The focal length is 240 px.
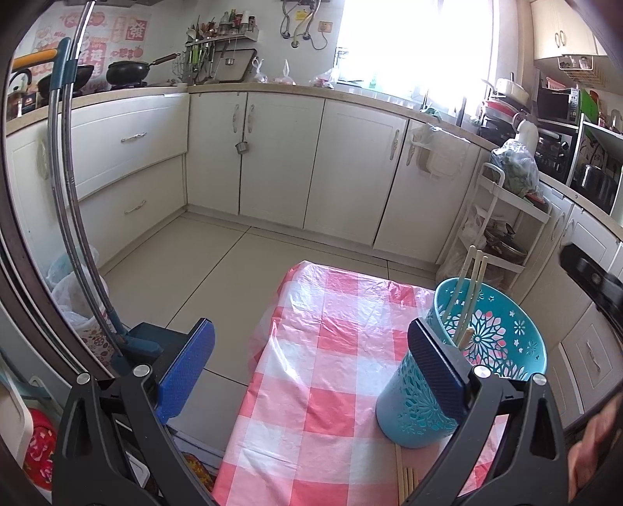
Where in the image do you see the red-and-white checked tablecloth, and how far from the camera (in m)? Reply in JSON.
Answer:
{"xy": [312, 389], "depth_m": 0.238}

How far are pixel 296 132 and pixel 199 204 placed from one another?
0.712 m

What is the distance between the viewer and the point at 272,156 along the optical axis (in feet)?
3.449

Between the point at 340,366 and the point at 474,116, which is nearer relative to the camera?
the point at 340,366

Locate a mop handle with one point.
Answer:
(72, 194)

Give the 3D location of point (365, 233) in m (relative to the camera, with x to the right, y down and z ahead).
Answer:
(0.276, -0.096, 1.169)

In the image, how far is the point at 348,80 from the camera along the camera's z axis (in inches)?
49.23

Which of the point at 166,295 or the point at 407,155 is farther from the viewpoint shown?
the point at 407,155

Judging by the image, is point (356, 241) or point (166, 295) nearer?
point (166, 295)

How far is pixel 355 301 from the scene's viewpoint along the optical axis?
36.9 centimetres

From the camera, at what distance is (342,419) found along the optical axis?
212 mm

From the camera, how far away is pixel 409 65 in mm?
1102

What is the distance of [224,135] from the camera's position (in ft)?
3.361

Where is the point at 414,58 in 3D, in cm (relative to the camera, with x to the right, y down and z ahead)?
(67.4, -125.9, 106.2)

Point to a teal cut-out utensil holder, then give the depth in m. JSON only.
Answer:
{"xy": [403, 402], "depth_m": 0.169}

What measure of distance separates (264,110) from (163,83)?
98.8cm

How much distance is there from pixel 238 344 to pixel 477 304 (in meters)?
0.702

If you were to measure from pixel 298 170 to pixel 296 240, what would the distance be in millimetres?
376

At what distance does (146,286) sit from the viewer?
32.43 inches

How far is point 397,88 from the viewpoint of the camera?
1.213 m
